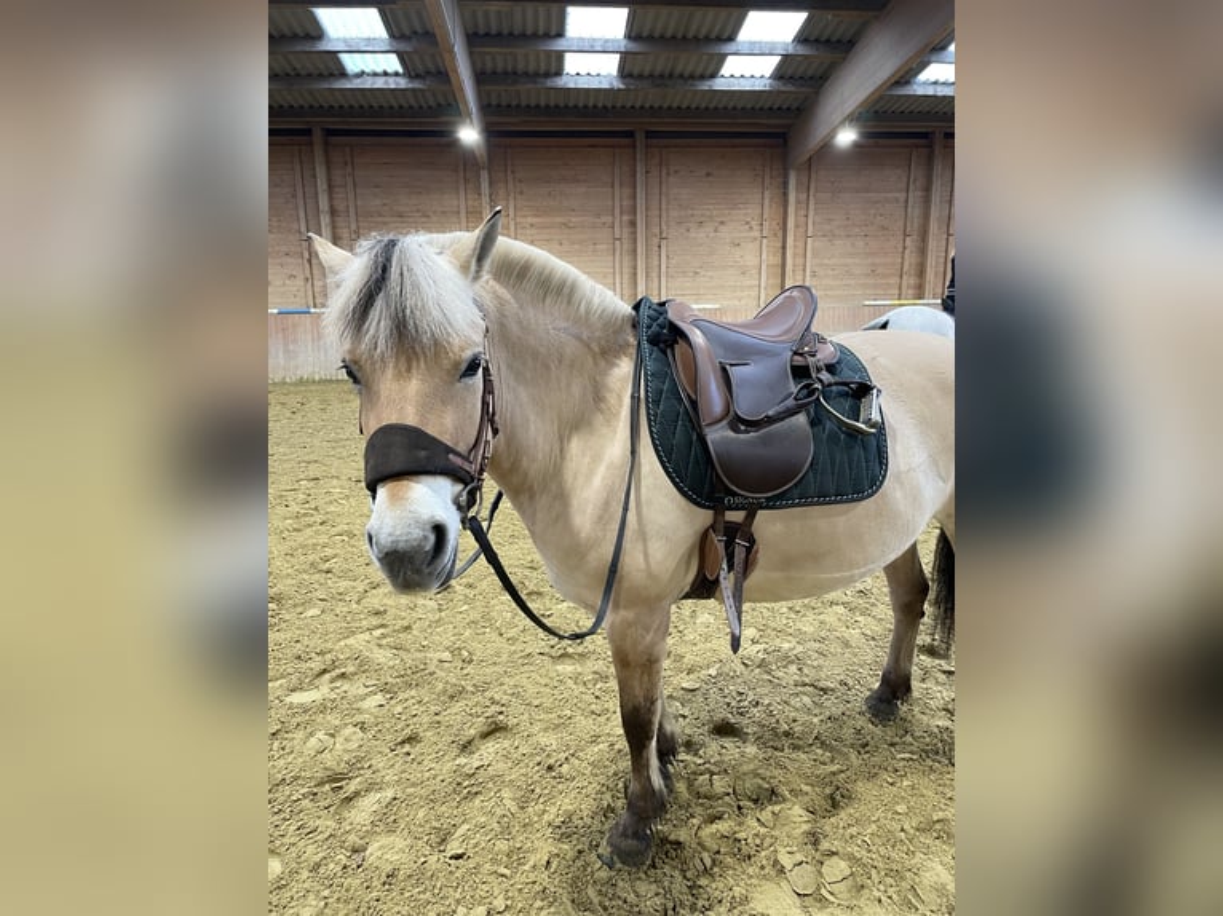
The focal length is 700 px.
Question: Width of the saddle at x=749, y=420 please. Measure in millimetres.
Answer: 421 millimetres

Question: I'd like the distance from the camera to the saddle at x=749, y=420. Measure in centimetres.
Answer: 156.8 centimetres

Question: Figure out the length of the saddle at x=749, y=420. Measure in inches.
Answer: 32.7 inches

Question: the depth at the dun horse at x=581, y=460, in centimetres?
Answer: 157.6 centimetres

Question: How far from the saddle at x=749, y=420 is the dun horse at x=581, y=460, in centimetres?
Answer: 38.8 centimetres

